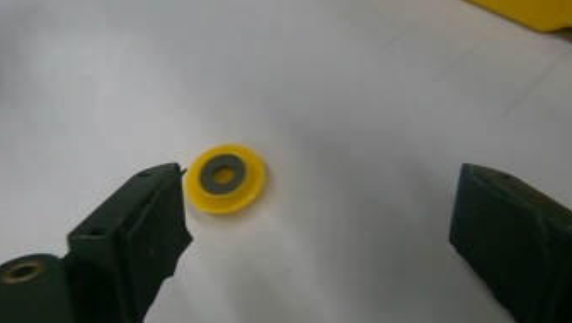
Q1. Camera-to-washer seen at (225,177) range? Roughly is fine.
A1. 139 millimetres

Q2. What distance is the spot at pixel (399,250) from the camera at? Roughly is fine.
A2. 122 millimetres

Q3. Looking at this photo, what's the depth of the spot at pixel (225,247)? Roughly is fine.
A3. 129 millimetres

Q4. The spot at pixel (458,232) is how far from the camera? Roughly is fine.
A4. 105 millimetres

